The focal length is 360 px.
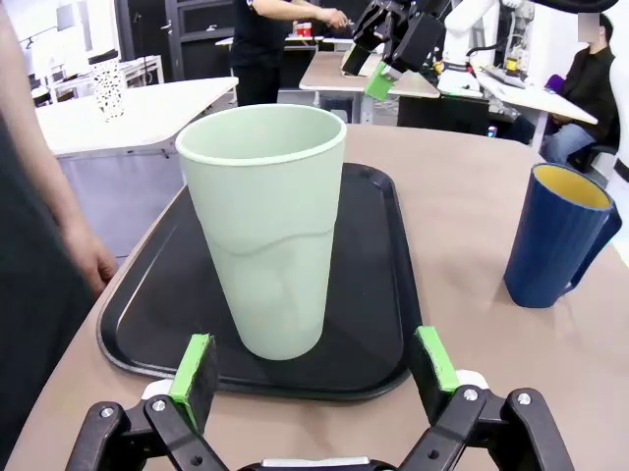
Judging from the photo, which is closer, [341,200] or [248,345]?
[248,345]

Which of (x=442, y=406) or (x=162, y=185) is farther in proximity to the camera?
(x=162, y=185)

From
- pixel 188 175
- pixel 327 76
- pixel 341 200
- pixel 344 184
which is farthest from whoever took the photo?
pixel 327 76

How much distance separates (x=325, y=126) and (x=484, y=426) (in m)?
0.162

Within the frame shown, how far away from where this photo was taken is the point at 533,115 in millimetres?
1486

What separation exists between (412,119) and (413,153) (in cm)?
119.5

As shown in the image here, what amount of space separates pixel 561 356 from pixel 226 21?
4.708 m

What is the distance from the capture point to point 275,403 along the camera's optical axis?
224 mm

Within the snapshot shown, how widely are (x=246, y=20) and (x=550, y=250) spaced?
5.894ft

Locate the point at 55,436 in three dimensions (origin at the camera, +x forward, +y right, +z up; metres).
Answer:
(0.183, -0.189, -0.143)

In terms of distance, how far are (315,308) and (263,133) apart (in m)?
0.115

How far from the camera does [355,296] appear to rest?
0.990 ft

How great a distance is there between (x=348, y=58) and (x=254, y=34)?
4.936 ft

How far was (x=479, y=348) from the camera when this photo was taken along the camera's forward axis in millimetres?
255

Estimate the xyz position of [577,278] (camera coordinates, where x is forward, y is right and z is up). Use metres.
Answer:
(0.278, 0.256, -0.035)

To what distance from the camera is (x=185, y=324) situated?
27.7cm

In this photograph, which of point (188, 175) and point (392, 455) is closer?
point (188, 175)

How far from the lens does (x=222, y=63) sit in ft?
13.305

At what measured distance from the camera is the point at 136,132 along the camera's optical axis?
2.242ft

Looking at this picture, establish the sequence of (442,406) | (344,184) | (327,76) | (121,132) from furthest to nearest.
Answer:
(327,76) > (121,132) > (344,184) > (442,406)

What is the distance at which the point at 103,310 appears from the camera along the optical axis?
268 mm

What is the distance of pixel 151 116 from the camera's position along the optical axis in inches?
30.66

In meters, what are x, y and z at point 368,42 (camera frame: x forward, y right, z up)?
(0.382, 0.066, 0.242)
